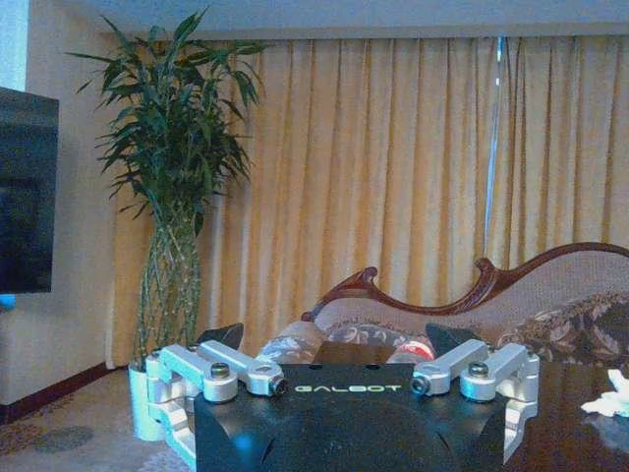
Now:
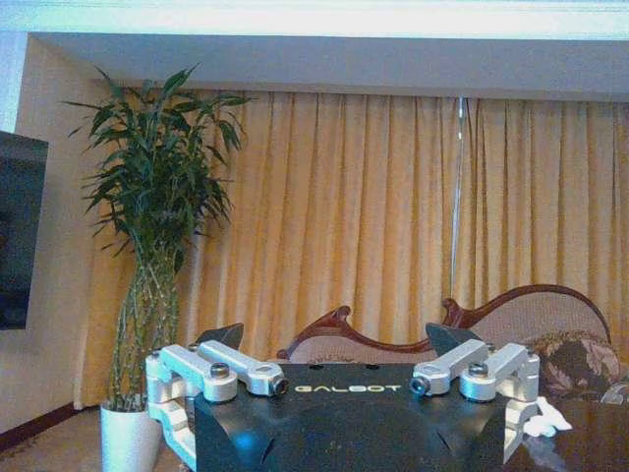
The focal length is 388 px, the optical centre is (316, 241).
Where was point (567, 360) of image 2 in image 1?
[616, 323]
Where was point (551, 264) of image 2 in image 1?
[597, 219]
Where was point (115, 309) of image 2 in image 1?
[139, 272]
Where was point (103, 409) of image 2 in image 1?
[131, 370]
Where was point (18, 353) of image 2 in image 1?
[48, 315]
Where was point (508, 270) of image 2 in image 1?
[548, 228]
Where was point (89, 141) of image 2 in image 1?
[101, 97]
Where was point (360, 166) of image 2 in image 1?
[386, 119]
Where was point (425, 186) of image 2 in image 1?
[457, 138]
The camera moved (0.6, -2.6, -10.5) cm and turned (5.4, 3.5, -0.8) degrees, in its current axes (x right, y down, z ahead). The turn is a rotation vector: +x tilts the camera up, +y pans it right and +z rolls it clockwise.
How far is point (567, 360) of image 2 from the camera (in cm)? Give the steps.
Match in image 1: (616, 323)
Lens distortion: small
Without the rotation = (616, 323) rotated by (-5.4, -3.5, 0.8) degrees = (585, 362)
Shift in x = 585 − 567 = 18 px
Pixels from centre = 585 − 316 = 269 px
Depth = (focal length × move right − pixels from centre × move ahead) / shift = (388 × 0.6 − 269 × (-10.5)) / 18 = (232.8 − (-2824.5)) / 18 = 3057.3 / 18 = 169.9 cm
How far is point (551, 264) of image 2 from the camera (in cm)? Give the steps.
Match in image 1: (597, 219)
Lens distortion: small
Without the rotation = (597, 219) rotated by (-5.4, -3.5, 0.8) degrees = (562, 259)
Shift in x = 562 − 551 = 11 px
Pixels from centre = 562 − 316 = 246 px
Depth = (focal length × move right − pixels from centre × move ahead) / shift = (388 × 0.6 − 246 × (-10.5)) / 11 = (232.8 − (-2583)) / 11 = 2815.8 / 11 = 256.0 cm
